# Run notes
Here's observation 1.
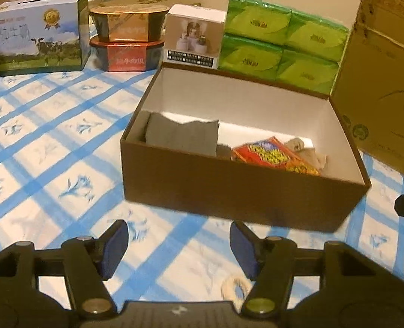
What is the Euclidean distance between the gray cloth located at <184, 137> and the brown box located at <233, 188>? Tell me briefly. Approximately 15.5 cm.
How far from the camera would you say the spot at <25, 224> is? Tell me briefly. Close to 34.4 cm.
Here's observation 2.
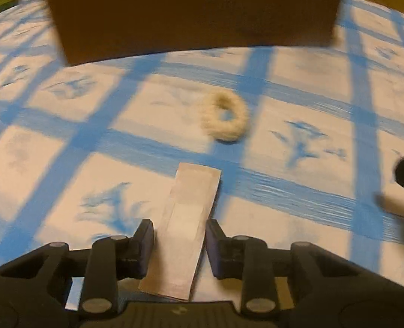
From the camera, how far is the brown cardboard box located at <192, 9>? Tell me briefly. The depth is 26.2 cm.
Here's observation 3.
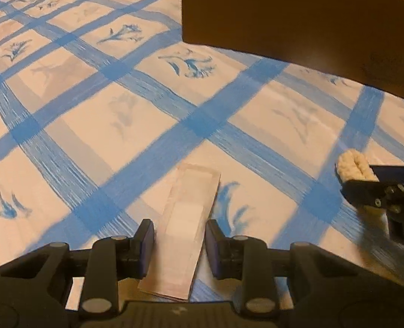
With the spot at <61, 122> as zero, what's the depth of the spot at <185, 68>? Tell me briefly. It's 5.0 cm farther away.
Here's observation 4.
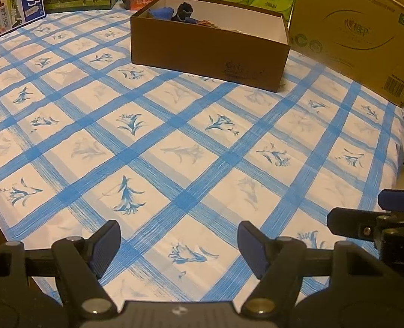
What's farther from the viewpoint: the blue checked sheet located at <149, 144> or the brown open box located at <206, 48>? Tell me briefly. The brown open box, it's more distant.
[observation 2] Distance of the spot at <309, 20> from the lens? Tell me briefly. Depth: 28.0 cm.
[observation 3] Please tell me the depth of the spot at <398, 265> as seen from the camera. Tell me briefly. 16.4 cm.
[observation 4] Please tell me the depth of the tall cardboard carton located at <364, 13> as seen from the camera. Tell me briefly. Somewhere near 56.2 cm.
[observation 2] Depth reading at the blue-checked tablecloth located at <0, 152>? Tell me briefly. The depth is 21.7 cm.
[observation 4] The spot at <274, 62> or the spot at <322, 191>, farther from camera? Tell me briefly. I'd go with the spot at <274, 62>.
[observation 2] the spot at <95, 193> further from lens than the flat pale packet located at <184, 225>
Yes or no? Yes.
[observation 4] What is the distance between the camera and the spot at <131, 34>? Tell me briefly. 55.3 cm from the camera.
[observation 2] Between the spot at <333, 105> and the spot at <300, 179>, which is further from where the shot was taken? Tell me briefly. The spot at <333, 105> is more distant.
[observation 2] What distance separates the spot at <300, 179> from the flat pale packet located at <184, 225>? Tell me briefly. Close to 9.5 cm.
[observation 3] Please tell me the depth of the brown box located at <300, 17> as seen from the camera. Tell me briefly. Approximately 24.7 cm.
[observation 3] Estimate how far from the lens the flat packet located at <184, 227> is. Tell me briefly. Maybe 16.1 cm.
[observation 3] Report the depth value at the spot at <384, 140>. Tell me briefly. Its depth is about 23.5 cm.
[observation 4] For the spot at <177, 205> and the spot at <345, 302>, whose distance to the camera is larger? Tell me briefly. The spot at <177, 205> lies farther out.
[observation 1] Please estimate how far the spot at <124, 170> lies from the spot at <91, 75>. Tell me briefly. Close to 43.1 cm.
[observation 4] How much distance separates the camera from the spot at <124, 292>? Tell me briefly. 28.6 cm.
